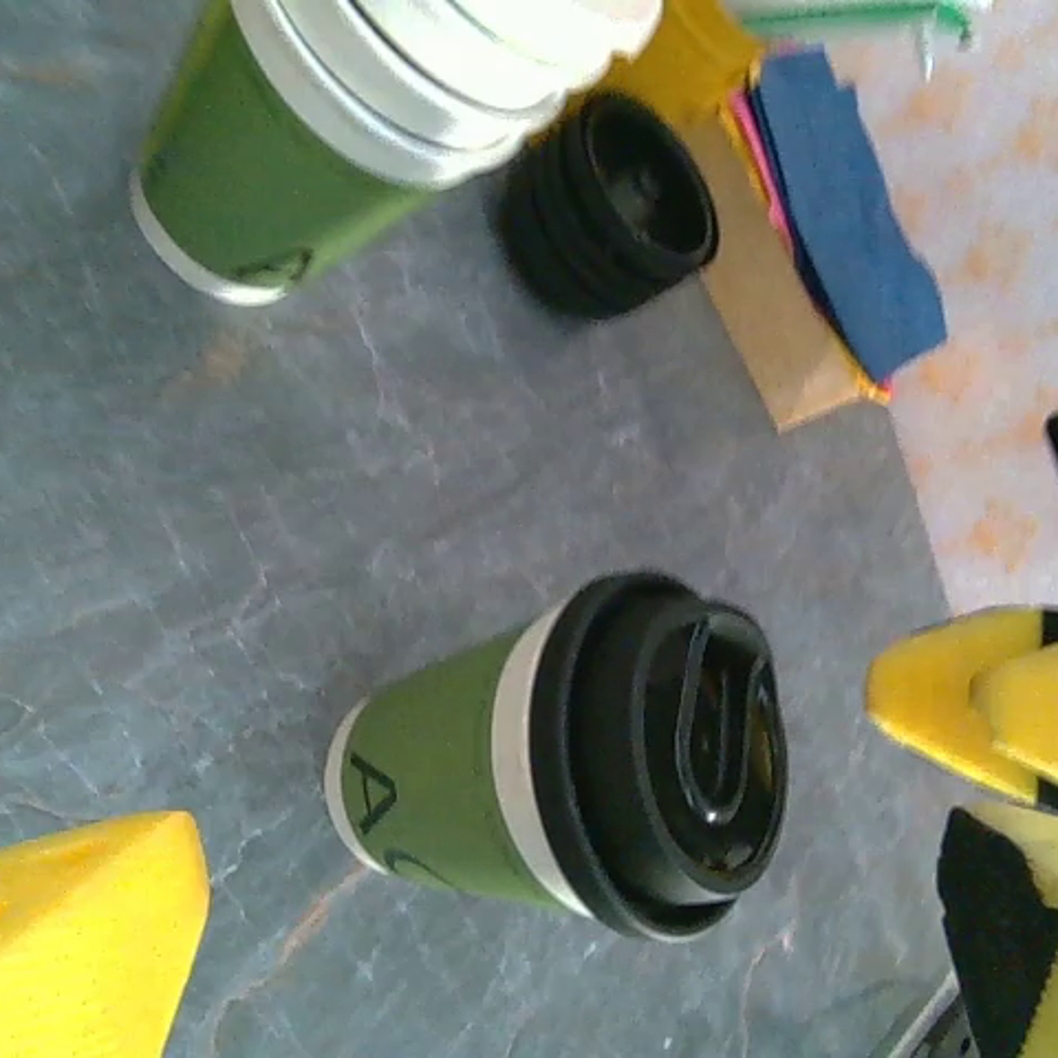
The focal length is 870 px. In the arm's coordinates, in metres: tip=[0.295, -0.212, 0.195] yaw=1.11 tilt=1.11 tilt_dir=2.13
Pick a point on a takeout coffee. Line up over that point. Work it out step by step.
Takeout coffee: at (525, 772)
Spot straight below the gripper: (35, 887)
Error right in the image ≈ 0.061 m
Error up in the image ≈ 0.023 m
Image right, in the arm's axes = (cos(yaw), sin(yaw)) = (cos(1.11), sin(1.11)) = (0.445, 0.896)
Image up, in the arm's axes = (-sin(yaw), cos(yaw)) = (-0.896, 0.445)
Move = error right × image right + error up × image up = 0.061 × (0.445, 0.896) + 0.023 × (-0.896, 0.445) = (0.007, 0.065) m
Target = tip + move = (0.295, -0.212) + (0.007, 0.065) = (0.302, -0.147) m
Distance to move = √(0.007² + 0.065²) = 0.065 m
Already lined up (within 0.02 m)? 0.065 ≥ 0.02, so no
